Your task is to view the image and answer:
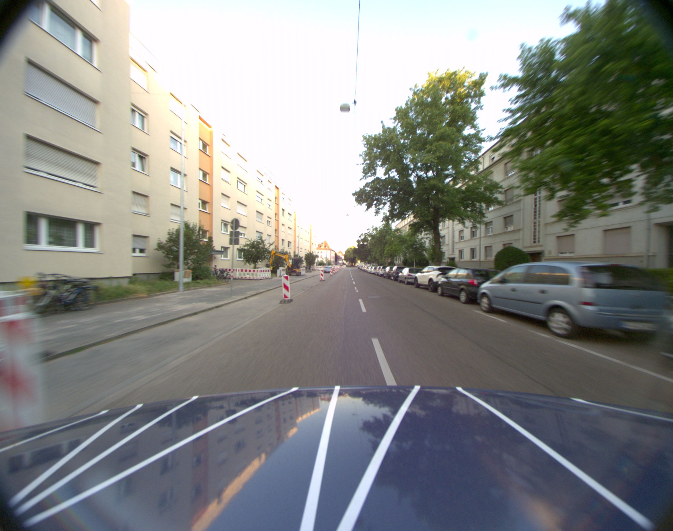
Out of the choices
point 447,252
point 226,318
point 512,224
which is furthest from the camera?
point 447,252

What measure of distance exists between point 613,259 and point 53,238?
99.6 feet

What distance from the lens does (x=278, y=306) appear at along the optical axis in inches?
398

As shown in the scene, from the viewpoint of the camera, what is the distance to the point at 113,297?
30.4 ft

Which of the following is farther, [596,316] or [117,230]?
[117,230]

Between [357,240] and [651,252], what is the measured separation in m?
63.7

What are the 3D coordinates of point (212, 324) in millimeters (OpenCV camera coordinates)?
(-3674, 1657, 6935)

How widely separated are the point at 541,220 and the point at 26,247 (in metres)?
33.5

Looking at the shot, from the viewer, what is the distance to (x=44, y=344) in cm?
488

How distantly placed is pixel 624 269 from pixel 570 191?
13386 millimetres

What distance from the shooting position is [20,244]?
8.33 meters

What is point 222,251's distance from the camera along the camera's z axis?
24856mm

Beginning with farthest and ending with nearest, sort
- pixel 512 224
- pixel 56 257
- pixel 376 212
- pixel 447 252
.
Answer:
pixel 447 252, pixel 512 224, pixel 376 212, pixel 56 257

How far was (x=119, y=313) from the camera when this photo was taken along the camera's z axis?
7843 mm

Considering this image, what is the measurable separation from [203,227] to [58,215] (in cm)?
1242

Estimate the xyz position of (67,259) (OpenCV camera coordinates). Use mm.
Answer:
(-11032, -367, 9651)

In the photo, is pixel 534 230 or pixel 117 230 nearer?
pixel 117 230

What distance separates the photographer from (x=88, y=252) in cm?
1058

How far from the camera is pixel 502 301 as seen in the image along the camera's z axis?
262 inches

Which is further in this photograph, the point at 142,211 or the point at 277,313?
the point at 142,211

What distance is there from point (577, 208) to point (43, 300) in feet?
55.6

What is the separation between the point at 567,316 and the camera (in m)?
4.66

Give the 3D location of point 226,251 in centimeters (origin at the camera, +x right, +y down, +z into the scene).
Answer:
(-1221, -186, 2598)
